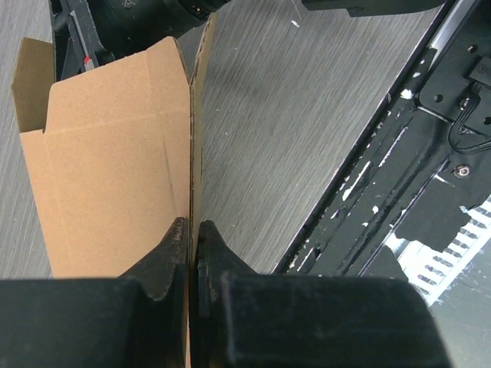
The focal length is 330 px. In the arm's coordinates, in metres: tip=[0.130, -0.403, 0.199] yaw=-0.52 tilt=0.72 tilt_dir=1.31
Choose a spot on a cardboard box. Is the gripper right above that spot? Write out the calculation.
Cardboard box: pixel (110, 136)
Spot straight below the gripper: (237, 171)
Gap right in the image ≈ -0.043 m
Gap up in the image ≈ 0.040 m
Image right, in the arm's axes = (cos(yaw), sin(yaw)) = (cos(-0.52), sin(-0.52)) = (0.868, -0.497)
Image up, in the arm's axes = (-sin(yaw), cos(yaw)) = (0.497, 0.868)
Move = gap right × image right + gap up × image up = -0.043 × (0.868, -0.497) + 0.040 × (0.497, 0.868) = (-0.017, 0.056) m
Goal = tip + move = (0.130, -0.403) + (-0.017, 0.056) = (0.113, -0.347) m
Distance to move = √((-0.017)² + 0.056²) = 0.059 m
Lined up (within 0.02 m)? 0.059 ≥ 0.02, so no
